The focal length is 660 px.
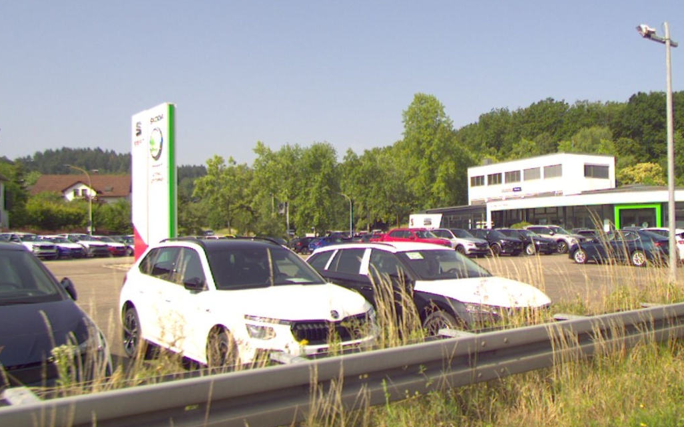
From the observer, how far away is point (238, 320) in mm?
6571

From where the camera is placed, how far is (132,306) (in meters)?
8.95

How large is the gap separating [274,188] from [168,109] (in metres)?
48.9

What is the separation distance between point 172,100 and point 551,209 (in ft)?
192

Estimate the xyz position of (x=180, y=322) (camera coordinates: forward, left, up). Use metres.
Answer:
(7.63, 1.82, -1.20)

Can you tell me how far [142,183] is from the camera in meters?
26.8

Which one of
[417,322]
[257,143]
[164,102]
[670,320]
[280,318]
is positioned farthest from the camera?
[257,143]

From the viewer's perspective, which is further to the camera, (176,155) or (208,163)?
(208,163)

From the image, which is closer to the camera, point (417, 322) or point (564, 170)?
point (417, 322)

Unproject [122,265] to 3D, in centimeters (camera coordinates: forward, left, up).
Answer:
(290, 94, -22)

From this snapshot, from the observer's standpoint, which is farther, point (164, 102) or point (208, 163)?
point (208, 163)

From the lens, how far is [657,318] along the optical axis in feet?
18.0

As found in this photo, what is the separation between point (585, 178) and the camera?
3064 inches

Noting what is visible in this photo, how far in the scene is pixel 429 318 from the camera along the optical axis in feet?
27.8

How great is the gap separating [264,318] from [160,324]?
2.28 metres

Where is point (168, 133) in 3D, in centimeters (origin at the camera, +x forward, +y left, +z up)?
(2477, 634, 285)

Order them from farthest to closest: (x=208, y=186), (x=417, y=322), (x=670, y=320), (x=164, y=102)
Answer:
(x=208, y=186)
(x=164, y=102)
(x=417, y=322)
(x=670, y=320)

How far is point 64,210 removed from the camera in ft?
233

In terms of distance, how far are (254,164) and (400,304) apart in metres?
66.2

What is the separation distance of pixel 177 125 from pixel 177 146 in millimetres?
784

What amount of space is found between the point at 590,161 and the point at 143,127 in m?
64.1

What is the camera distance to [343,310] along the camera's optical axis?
665cm

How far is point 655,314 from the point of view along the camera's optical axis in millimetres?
5324
